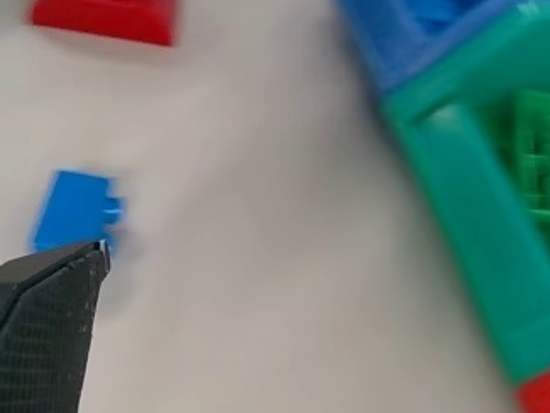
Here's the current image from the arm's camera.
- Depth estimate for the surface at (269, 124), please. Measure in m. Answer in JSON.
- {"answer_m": 0.280}
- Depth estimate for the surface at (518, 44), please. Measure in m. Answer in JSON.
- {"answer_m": 0.238}
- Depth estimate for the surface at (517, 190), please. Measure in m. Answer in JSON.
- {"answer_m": 0.226}
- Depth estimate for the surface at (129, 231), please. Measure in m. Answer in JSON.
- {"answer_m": 0.233}
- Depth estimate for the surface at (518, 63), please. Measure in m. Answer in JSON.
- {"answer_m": 0.245}
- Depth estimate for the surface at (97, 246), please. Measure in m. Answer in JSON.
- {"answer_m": 0.099}
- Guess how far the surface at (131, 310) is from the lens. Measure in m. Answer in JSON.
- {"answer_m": 0.214}
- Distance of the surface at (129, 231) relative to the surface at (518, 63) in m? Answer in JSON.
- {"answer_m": 0.153}
